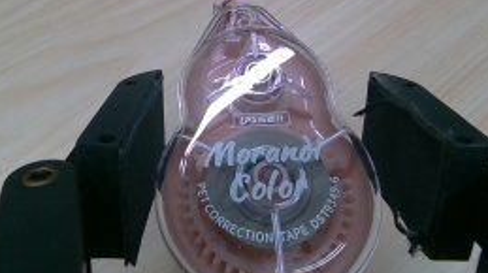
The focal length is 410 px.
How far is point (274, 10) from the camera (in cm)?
18.7
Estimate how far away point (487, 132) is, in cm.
14.9
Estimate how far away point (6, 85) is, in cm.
16.6
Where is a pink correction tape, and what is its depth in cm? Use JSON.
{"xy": [268, 209], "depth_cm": 7.3}
